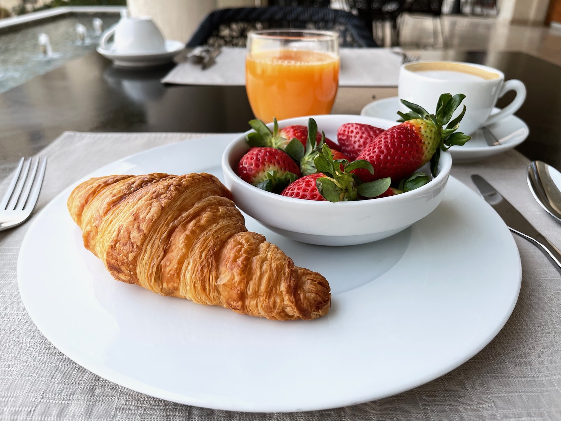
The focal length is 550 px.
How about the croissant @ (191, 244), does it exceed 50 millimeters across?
Yes
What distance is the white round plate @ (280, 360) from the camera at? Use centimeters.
The camera sees the white round plate @ (280, 360) at a depth of 28.0 centimeters.
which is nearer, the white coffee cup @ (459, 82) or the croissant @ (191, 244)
Looking at the white coffee cup @ (459, 82) and the croissant @ (191, 244), what sits nearer the lens is the croissant.
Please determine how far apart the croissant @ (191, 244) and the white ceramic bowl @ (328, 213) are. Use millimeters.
The estimated distance from the white ceramic bowl @ (328, 213) to the croissant @ (191, 244) is 84 millimeters.
